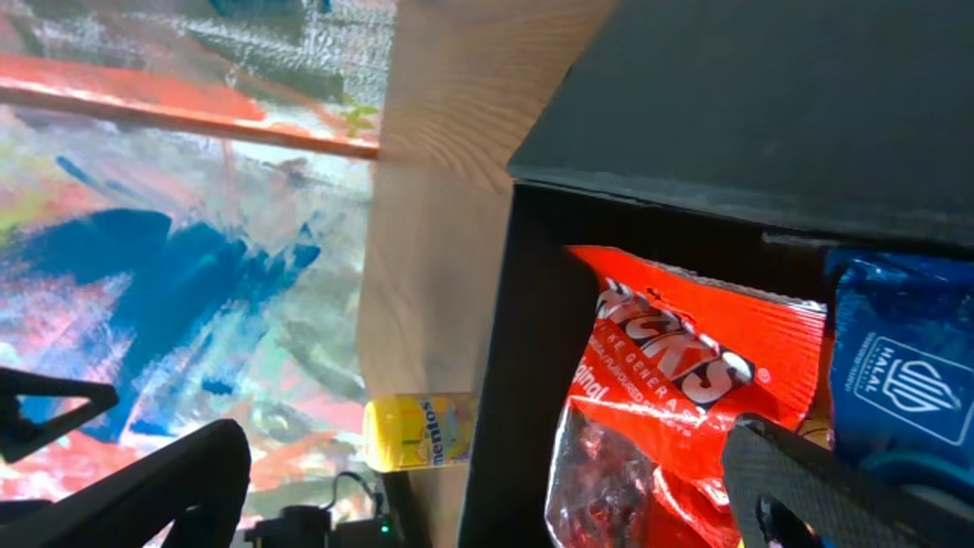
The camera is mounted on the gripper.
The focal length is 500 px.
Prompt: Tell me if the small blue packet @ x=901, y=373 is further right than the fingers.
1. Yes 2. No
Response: 1. Yes

